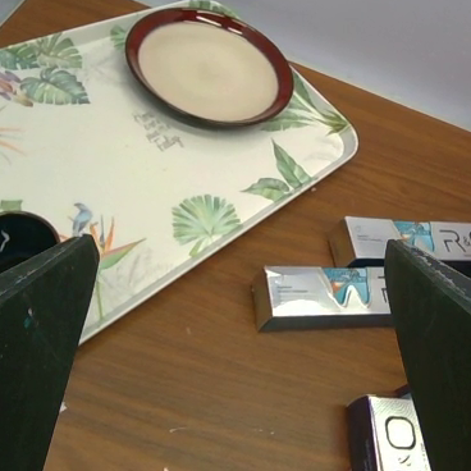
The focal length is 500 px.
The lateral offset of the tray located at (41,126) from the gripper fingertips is 21.1 cm to the left.
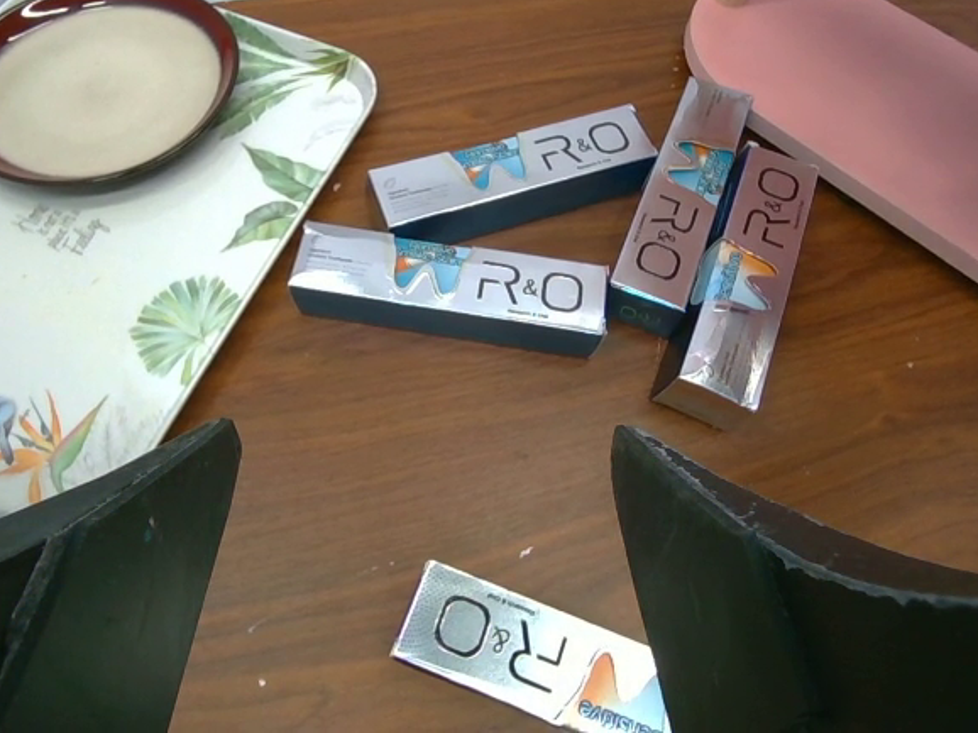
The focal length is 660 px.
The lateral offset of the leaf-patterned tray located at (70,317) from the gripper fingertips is 23.2 cm to the left.
